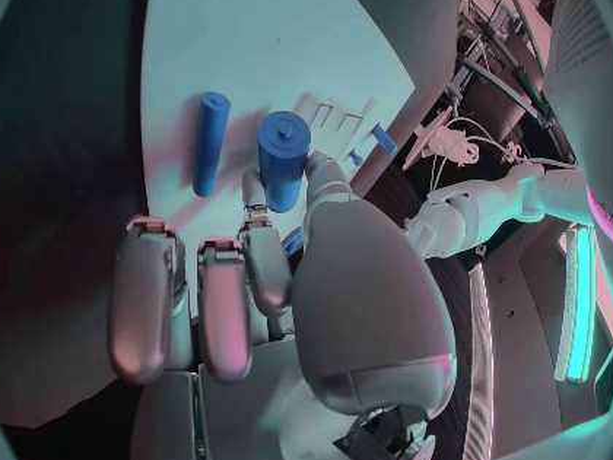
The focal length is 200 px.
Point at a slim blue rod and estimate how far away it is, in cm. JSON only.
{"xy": [209, 142], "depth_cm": 8.7}
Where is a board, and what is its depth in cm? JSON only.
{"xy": [245, 8], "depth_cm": 6.4}
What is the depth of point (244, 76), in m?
0.090
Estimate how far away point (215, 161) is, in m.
0.097
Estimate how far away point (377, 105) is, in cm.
22.9
